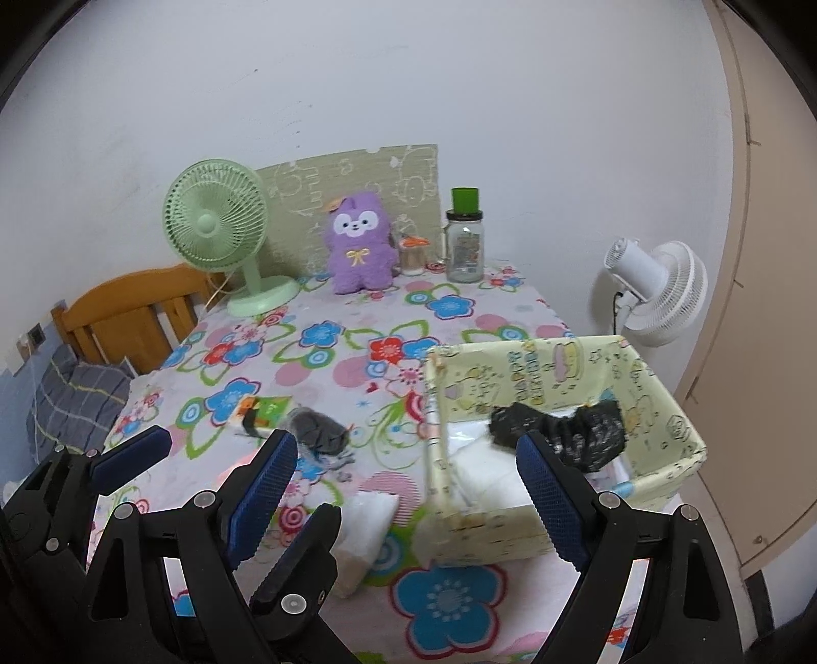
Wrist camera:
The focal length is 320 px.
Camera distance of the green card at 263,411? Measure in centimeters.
The depth is 31.0 cm.
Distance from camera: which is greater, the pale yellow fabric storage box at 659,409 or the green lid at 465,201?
Probably the green lid.
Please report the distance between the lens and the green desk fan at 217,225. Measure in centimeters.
Around 43.1 cm.
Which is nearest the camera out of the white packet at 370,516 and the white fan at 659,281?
The white packet, by the look of it.
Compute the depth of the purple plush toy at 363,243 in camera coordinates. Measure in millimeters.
577 mm, roughly.
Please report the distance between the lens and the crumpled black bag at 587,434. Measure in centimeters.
The depth is 18.7 cm.
